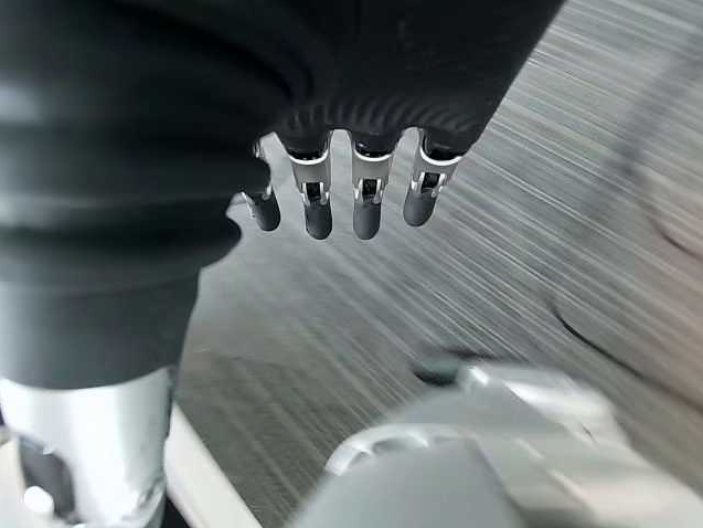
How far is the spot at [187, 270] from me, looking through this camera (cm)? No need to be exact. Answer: 6 cm
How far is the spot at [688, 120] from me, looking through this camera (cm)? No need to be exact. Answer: 59 cm
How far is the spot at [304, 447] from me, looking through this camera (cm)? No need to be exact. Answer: 62 cm
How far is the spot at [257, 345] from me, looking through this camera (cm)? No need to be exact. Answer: 68 cm
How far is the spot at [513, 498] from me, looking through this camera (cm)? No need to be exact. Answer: 17 cm
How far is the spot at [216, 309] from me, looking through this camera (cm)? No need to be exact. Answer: 71 cm
